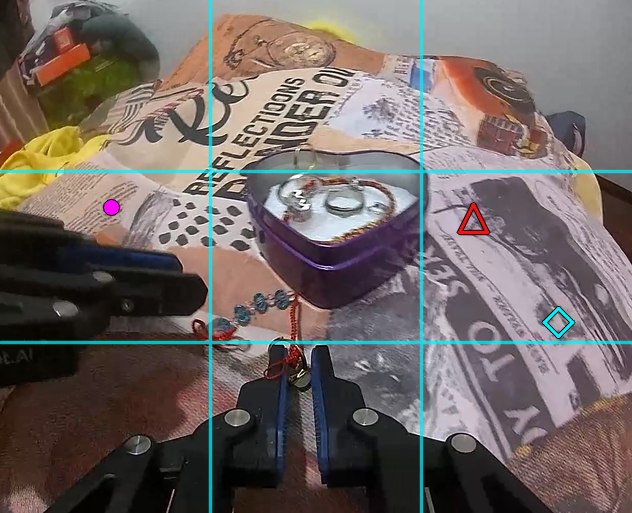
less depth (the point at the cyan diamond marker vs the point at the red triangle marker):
point at the cyan diamond marker
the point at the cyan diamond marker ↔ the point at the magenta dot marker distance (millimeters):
272
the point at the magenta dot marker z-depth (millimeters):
179
